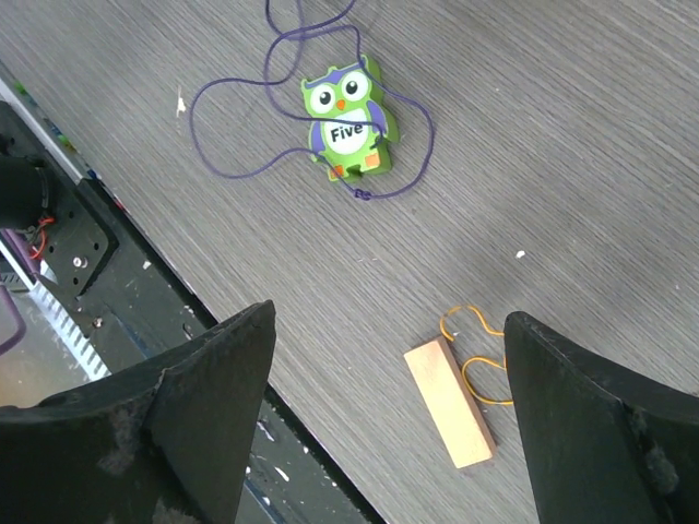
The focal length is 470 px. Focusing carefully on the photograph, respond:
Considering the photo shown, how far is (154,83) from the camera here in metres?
0.387

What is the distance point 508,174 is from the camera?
0.872 feet

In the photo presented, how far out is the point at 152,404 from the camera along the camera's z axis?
7.9 centimetres

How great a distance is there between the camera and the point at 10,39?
464mm

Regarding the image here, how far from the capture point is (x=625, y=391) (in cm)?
7.7

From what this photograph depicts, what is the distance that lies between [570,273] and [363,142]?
143mm

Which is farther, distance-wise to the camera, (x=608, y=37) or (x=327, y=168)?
(x=327, y=168)

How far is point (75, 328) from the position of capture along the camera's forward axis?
439mm

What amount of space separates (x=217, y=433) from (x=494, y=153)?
0.731 ft

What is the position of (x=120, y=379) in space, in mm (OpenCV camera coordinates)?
(-42, 22, 92)

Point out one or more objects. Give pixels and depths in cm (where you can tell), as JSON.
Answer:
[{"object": "wooden block", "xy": [450, 402], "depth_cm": 27.4}, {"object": "orange cable", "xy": [464, 377]}]

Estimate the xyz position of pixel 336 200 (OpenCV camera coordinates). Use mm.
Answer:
(-8, -41, 318)

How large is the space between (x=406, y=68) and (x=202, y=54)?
165mm

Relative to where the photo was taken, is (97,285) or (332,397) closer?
(332,397)

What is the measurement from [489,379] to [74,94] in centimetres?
41.4

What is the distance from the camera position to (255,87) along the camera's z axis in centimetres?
34.4

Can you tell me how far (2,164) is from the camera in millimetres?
402

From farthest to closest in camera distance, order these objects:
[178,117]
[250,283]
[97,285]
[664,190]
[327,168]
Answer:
[97,285] → [178,117] → [250,283] → [327,168] → [664,190]
